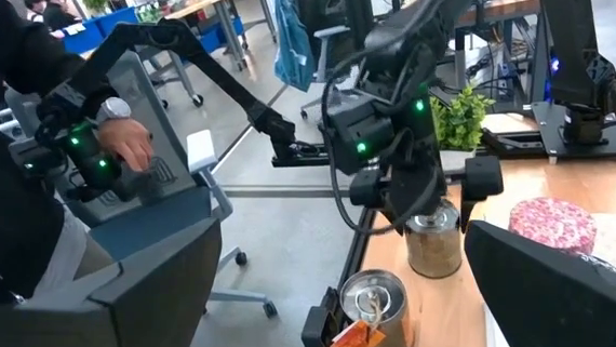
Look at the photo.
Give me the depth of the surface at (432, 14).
Approximately 346 mm.
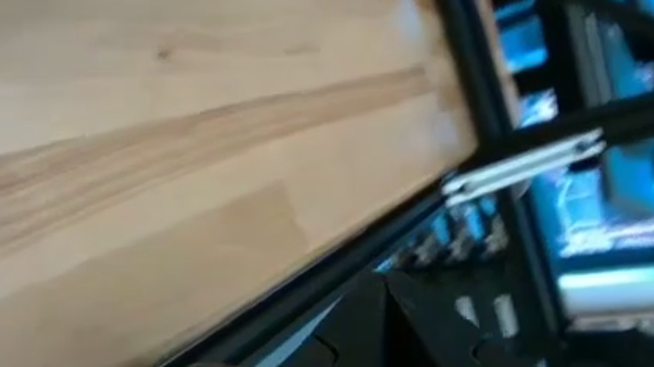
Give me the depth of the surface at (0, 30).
Approximately 192 mm.
